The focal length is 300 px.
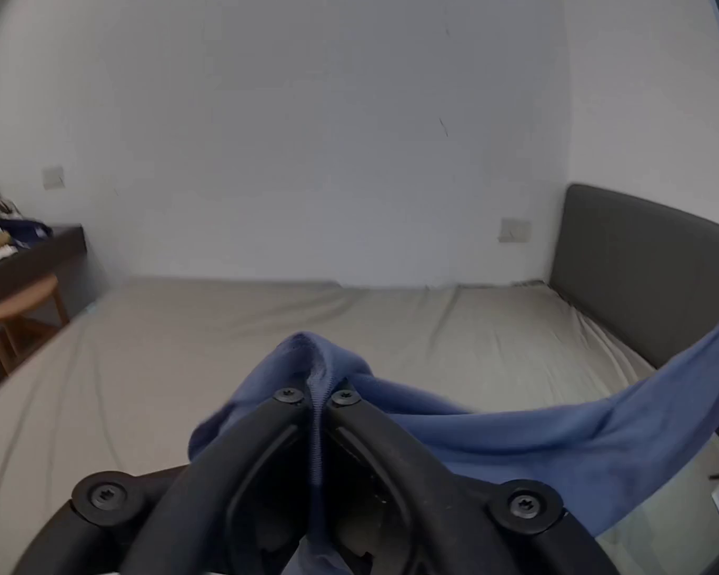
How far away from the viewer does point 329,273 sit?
120.0 cm

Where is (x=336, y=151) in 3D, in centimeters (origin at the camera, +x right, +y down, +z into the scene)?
(-7.8, -48.9, 99.9)

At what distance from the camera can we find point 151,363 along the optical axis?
67.3cm

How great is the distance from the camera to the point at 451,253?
4.010 feet

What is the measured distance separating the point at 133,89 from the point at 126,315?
35.51 inches

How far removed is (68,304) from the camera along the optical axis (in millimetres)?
1131

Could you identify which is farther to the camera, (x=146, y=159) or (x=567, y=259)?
(x=567, y=259)

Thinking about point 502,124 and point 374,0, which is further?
point 502,124

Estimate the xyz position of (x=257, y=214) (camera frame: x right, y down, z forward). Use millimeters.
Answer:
(-385, -274, 1065)

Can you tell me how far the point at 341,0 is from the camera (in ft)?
2.441

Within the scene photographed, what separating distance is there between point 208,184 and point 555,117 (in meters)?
1.504

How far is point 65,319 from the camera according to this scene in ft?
2.697

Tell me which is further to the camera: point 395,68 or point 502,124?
point 502,124

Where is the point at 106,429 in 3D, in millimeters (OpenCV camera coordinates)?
(-526, 338, 448)

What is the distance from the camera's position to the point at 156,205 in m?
0.992

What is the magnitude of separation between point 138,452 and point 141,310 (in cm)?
61.2

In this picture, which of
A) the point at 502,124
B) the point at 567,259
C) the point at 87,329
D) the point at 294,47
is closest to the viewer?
the point at 87,329

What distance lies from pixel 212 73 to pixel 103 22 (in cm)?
67.4

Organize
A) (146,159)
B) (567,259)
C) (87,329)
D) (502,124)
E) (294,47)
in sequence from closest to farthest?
(87,329) < (294,47) < (146,159) < (502,124) < (567,259)

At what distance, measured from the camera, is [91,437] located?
413 millimetres

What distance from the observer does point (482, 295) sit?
120.3 centimetres

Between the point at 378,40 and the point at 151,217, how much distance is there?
1.147 meters

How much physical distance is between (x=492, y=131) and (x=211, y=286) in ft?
4.254
